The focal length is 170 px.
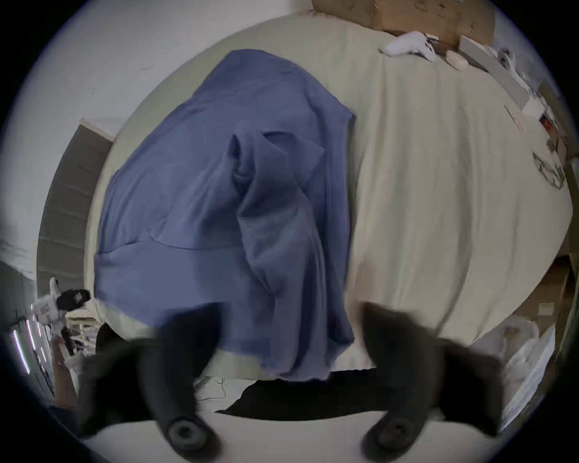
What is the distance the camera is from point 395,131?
0.120m

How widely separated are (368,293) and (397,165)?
0.341 ft

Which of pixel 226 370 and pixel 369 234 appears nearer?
pixel 369 234

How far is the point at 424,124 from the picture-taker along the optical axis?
11.3 cm

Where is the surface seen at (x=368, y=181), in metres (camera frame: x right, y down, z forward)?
(0.061, -0.039, 0.121)

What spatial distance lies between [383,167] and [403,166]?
0.059 feet

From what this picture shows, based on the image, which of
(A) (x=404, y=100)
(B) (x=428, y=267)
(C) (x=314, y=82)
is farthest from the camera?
(C) (x=314, y=82)

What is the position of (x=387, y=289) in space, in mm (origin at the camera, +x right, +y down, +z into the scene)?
(71, 41, 106)

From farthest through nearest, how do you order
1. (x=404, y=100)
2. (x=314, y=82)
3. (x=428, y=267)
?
(x=314, y=82), (x=404, y=100), (x=428, y=267)

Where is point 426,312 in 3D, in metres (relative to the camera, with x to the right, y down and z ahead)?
(0.104, 0.061, 0.092)

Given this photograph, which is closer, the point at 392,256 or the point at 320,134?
the point at 392,256

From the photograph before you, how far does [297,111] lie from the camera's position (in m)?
0.195

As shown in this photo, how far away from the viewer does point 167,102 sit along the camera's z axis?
0.318 metres

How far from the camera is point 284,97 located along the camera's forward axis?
0.207 metres

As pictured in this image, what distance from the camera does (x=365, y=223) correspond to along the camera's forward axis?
11.7 centimetres

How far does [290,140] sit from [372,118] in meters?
0.094

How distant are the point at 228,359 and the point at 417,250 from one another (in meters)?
0.200

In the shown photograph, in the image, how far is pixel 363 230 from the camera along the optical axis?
0.381 feet

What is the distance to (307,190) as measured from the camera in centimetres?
16.6

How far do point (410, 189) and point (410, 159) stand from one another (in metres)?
0.030

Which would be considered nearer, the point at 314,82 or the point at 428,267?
the point at 428,267

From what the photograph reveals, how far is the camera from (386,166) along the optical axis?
4.66 inches

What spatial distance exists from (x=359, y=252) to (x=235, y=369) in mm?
168
